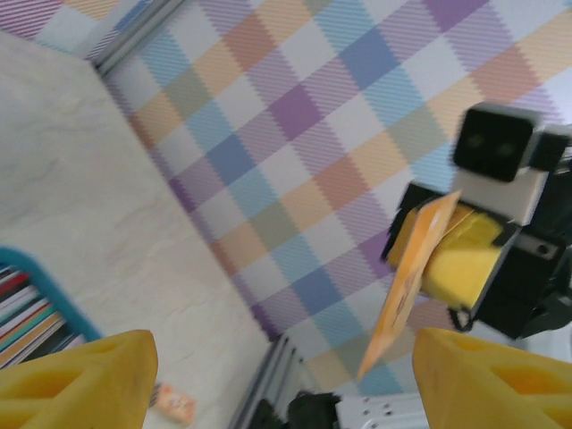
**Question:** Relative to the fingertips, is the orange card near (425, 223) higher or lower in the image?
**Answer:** higher

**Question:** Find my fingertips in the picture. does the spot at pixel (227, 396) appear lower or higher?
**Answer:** lower

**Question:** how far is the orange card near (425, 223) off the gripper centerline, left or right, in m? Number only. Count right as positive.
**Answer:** 0.060

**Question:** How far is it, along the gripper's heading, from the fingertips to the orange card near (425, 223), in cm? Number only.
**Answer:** 6.1

